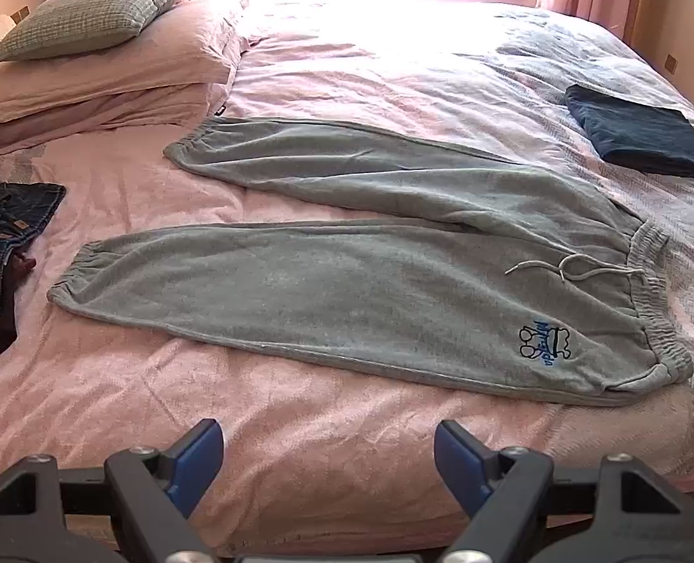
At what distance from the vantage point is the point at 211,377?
20.11 inches

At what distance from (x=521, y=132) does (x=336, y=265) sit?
52.6 centimetres

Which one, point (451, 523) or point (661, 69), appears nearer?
point (451, 523)

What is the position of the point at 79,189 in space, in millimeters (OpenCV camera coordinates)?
(-507, -184, 795)

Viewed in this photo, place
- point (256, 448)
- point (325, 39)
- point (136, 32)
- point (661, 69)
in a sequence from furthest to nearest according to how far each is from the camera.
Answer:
point (661, 69), point (325, 39), point (136, 32), point (256, 448)

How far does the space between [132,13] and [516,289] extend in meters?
0.91

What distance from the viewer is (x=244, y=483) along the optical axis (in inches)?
17.41

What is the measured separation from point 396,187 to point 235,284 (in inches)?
11.12

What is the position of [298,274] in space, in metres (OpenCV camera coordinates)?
(-0.061, -0.009, 0.605)

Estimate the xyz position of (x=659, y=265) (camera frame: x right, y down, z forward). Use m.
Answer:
(0.487, -0.034, 0.625)

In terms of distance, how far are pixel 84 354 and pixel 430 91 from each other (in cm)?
84.0

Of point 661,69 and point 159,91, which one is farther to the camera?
point 661,69

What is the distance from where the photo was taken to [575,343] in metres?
0.52

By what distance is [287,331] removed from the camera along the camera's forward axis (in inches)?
21.75

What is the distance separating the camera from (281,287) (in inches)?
23.36

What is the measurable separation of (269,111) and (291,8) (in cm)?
67.7

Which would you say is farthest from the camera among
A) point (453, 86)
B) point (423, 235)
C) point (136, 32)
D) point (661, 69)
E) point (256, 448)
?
point (661, 69)

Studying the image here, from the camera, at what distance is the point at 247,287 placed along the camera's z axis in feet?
1.96

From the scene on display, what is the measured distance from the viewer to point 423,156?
0.80 meters

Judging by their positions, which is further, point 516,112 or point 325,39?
point 325,39

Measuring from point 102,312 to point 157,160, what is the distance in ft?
1.23

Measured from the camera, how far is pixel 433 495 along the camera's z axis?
451 millimetres

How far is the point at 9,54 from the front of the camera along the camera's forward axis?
0.81 metres
